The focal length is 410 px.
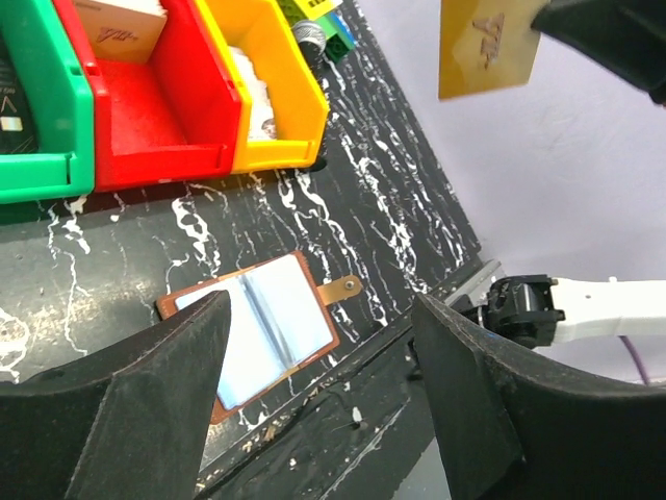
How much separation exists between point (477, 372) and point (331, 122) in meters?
0.529

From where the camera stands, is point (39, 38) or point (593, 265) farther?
point (593, 265)

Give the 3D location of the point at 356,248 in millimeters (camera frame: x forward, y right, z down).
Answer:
(507, 39, -6)

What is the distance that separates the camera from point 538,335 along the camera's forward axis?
474 millimetres

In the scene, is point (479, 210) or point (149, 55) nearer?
point (149, 55)

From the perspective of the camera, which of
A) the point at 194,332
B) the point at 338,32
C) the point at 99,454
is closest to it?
the point at 99,454

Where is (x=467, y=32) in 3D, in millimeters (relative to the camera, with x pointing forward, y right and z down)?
(213, 75, -116)

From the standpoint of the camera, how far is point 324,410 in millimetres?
386

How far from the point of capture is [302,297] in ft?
1.296

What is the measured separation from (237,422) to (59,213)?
20.3 cm

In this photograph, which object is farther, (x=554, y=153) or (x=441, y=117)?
(x=441, y=117)

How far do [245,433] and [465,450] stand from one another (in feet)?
0.866

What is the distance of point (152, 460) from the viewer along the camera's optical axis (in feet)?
0.272

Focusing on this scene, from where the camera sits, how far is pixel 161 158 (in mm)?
303

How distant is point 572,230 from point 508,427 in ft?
2.427

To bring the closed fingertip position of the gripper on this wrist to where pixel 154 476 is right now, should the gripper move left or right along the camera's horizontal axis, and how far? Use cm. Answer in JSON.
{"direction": "left", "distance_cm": 3.4}

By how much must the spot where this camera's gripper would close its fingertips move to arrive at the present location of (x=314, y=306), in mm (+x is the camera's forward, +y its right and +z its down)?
(252, -8, 34)

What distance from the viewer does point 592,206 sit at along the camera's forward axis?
0.668 m

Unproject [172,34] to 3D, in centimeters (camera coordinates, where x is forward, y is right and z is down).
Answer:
(35.7, -13.5, -19.3)

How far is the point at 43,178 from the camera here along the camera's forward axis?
248mm

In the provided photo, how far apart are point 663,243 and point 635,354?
18.9cm

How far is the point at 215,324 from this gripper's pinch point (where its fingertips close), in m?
0.039

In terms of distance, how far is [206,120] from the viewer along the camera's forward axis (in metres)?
0.353

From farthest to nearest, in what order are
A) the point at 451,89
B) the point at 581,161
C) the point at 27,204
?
1. the point at 581,161
2. the point at 27,204
3. the point at 451,89

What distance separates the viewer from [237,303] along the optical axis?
13.69 inches

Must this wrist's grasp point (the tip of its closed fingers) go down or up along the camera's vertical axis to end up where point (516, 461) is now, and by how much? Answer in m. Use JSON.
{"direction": "down", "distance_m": 0.018}

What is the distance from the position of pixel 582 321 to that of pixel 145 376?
1.629 feet
